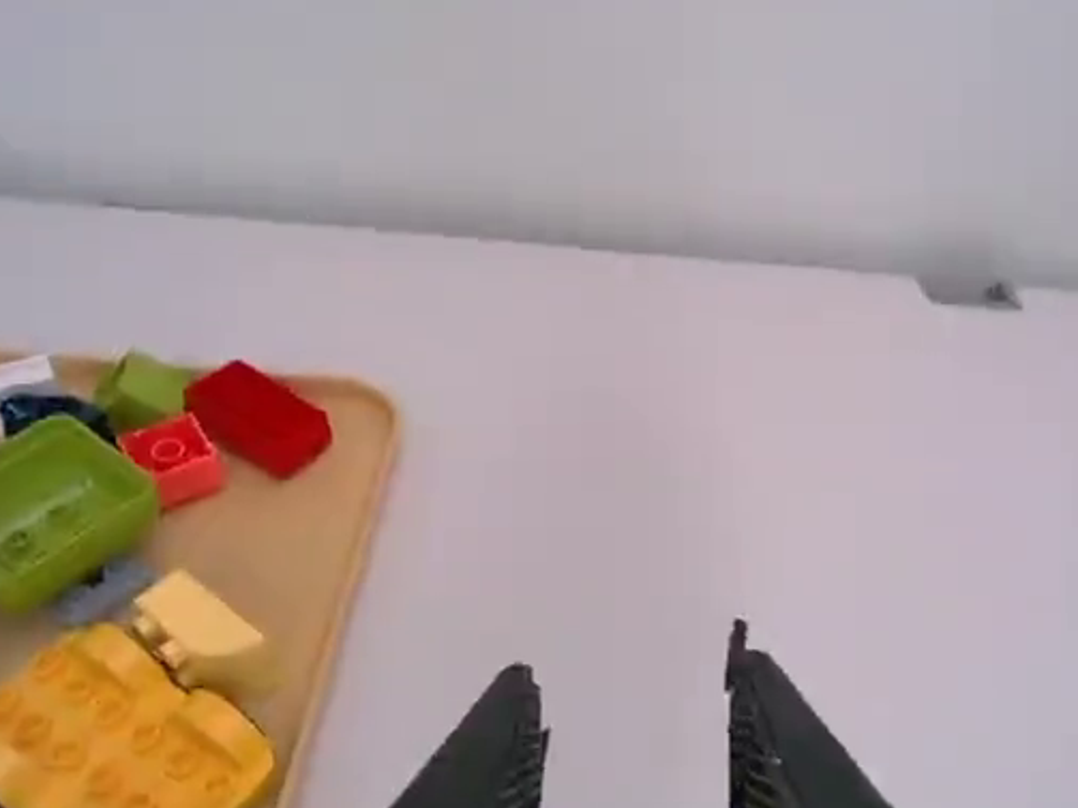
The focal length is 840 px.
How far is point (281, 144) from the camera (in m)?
0.544
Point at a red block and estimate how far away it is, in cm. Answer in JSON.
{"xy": [258, 419], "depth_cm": 38.1}
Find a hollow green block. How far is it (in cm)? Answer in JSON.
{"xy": [37, 521], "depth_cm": 30.7}
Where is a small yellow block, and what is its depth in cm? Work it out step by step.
Location: (215, 639)
Edge pixels: (143, 589), (262, 691)
Size in pixels = √((262 - 143)² + (691 - 589)²) = 157 px
Physical size ≈ 5.6 cm
Distance = focal length × physical size / size in pixels = 840 × 5.6 / 157 = 30.0 cm
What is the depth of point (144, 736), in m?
0.269
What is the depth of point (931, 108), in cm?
53.2
